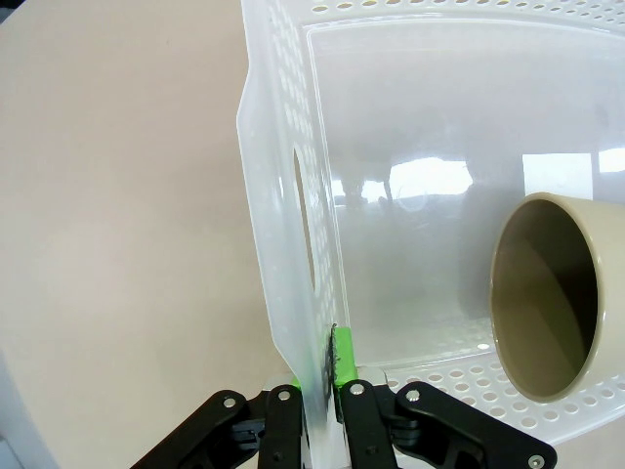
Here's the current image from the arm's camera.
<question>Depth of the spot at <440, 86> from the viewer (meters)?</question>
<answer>0.168 m</answer>
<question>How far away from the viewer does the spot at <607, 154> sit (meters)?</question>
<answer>0.154 m</answer>
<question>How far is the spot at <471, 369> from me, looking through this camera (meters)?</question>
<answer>0.184 m</answer>
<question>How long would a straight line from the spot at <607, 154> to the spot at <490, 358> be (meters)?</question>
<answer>0.145 m</answer>
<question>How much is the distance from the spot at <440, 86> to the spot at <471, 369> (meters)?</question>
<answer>0.161 m</answer>
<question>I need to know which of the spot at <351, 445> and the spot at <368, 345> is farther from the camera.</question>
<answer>The spot at <368, 345></answer>
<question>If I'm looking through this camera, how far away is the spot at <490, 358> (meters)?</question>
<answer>0.189 m</answer>
